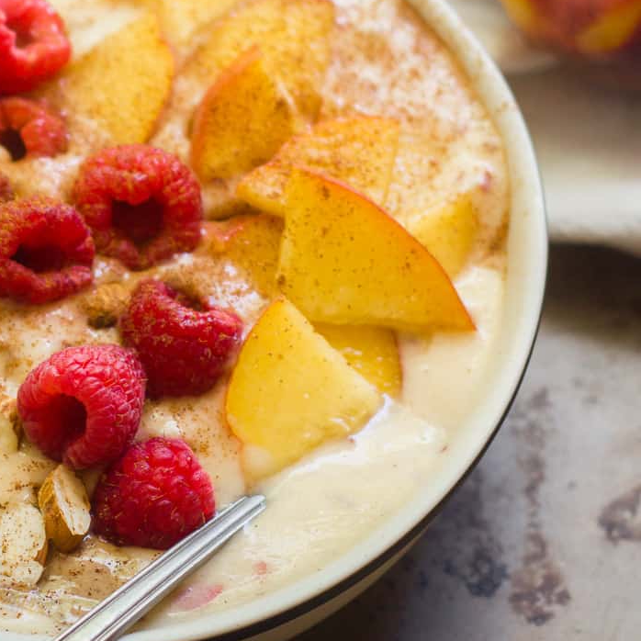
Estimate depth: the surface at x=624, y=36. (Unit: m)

Its depth is about 0.35 m.

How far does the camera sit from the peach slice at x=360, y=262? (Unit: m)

Its depth is about 0.31 m.

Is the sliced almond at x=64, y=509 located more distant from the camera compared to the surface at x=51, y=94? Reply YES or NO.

NO.

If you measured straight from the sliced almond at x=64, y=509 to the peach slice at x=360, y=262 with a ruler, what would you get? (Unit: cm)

I'd say 6 cm.

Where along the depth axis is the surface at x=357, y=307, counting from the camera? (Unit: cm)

Roughly 30 cm from the viewpoint.

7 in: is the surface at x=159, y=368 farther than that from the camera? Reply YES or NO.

YES.

